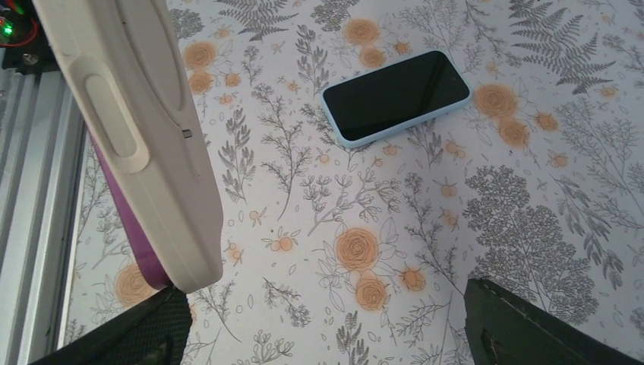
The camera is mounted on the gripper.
Prompt: Printed on a clear overhead transparency and flipped over, which side of the blue-cased phone at (395, 95) would the purple strip at (137, 244) show up on, left or right?
Response: Right.

Prompt: Would pushing the blue-cased phone at (395, 95) toward the purple strip at (137, 244) send it rightward in this image?
Response: No.

Prompt: If the photo is revealed on screen with a downward wipe, which of the blue-cased phone at (395, 95) or the purple strip at (137, 244) shows up first?
Response: The blue-cased phone.

Prompt: To tow the cream phone case at (143, 152) toward the nearer side edge of the picture, do you pull it left?
Response: Yes.

